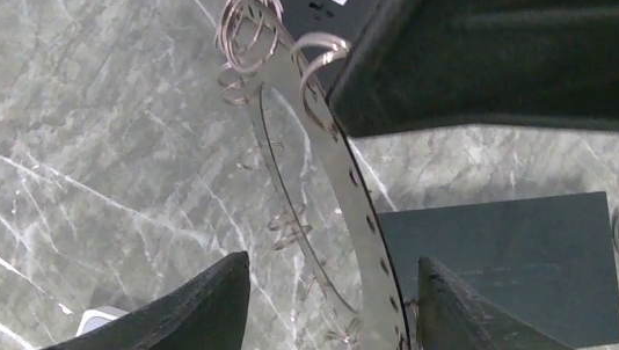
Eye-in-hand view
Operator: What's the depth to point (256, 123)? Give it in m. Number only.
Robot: 0.353
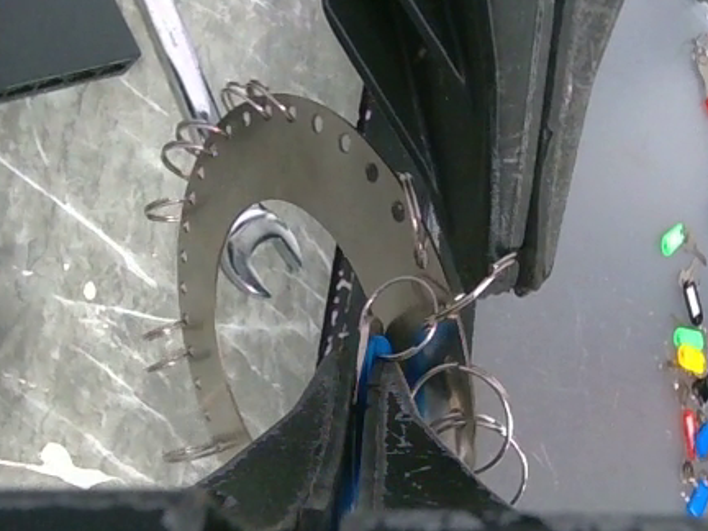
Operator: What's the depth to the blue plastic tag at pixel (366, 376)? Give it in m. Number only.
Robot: 0.129
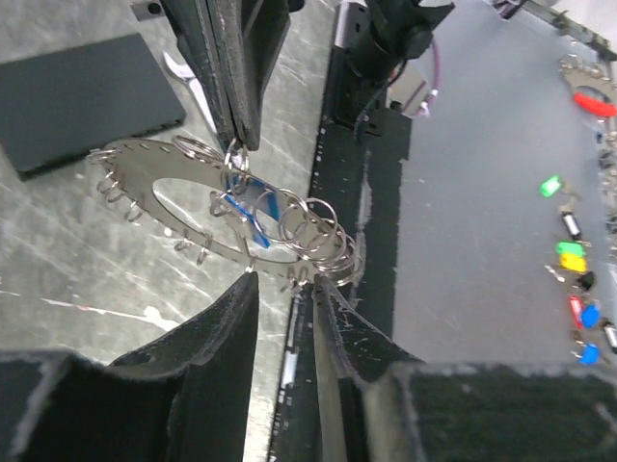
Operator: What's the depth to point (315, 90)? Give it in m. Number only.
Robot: 0.519
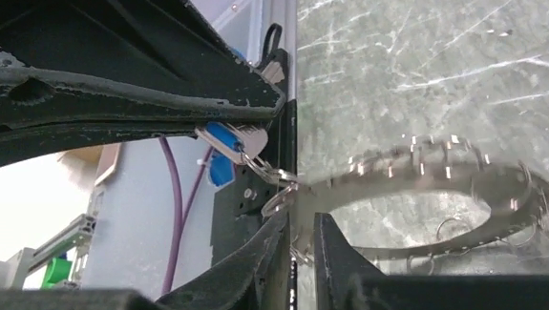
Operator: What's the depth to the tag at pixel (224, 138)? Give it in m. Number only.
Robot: 0.144
